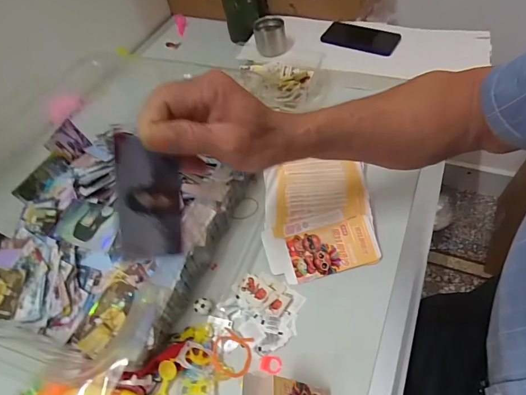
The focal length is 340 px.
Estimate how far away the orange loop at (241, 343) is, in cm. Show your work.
Edges: (229, 330), (229, 379)
Physical size ≈ 5.7 cm
Apparent size = 379 - 330 = 49 px
Distance = focal length × physical size / apparent size = 340 × 5.7 / 49 = 39.6 cm
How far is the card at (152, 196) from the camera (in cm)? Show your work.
Edges: (131, 133), (134, 260)
Physical size ≈ 9.2 cm
Apparent size = √((134 - 131)² + (260 - 133)²) = 127 px
Distance = focal length × physical size / apparent size = 340 × 9.2 / 127 = 24.6 cm
